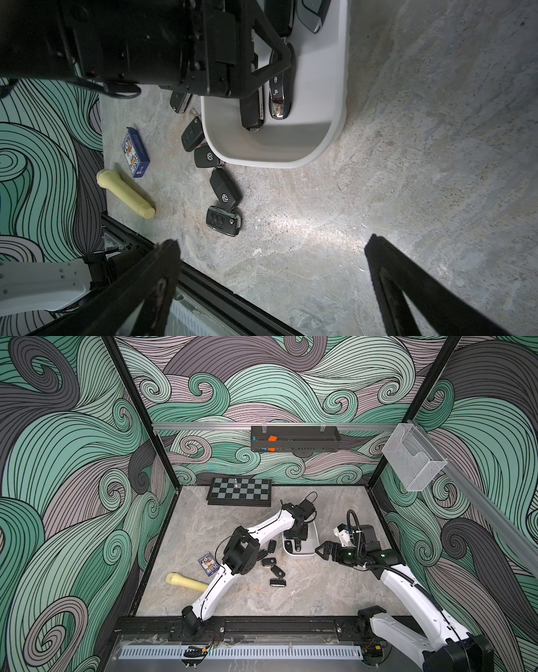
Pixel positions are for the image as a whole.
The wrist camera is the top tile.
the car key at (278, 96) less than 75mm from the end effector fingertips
No.
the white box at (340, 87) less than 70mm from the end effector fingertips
No.
